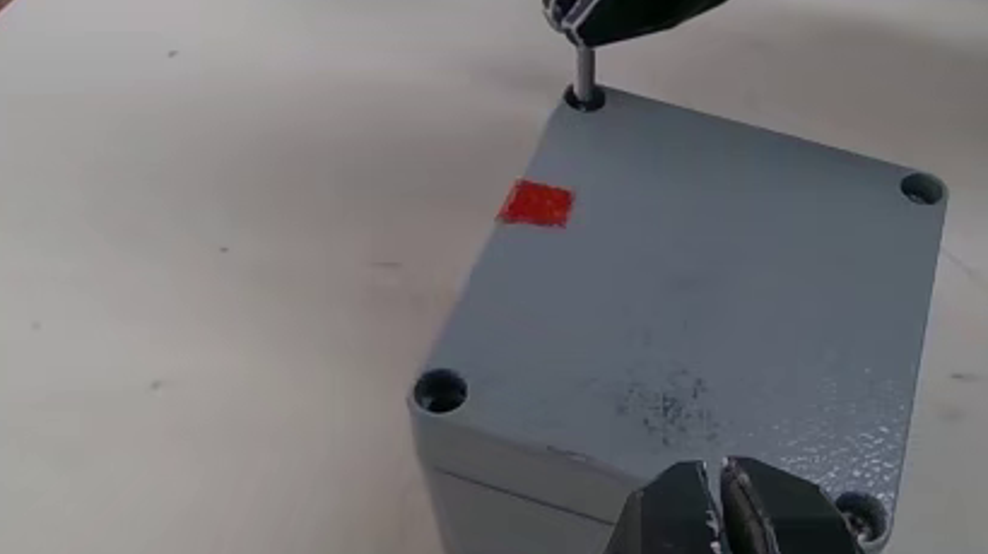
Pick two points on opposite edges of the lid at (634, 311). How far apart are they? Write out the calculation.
Actual span ≈ 6.9 cm
Edge pixels: (476, 269), (914, 386)
Apparent span = √((914 - 476)² + (386 - 269)²) = 453 px
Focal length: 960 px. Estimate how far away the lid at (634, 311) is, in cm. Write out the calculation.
Distance = focal length · actual span / apparent span = 960 · 6.9 / 453 = 14.6 cm
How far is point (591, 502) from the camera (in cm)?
14.1
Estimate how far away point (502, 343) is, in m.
0.141
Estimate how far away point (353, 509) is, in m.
0.182
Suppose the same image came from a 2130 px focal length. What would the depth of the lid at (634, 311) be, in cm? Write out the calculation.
Distance = focal length · actual span / apparent span = 2130 · 6.9 / 453 = 32.4 cm
